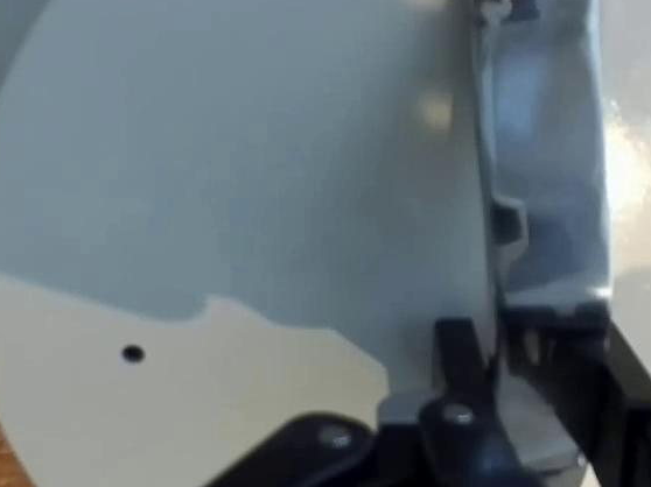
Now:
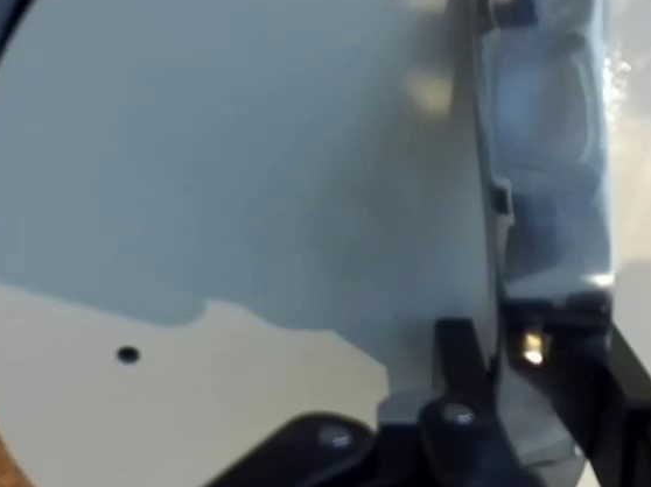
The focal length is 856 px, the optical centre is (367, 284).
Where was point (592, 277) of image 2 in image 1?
moved
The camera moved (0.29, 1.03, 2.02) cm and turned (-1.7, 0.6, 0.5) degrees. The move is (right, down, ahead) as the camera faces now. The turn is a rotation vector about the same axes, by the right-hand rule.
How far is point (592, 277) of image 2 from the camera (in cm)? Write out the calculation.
In image 1: it moved, so can't triangulate
Depth by eye ≈ 14.7 cm
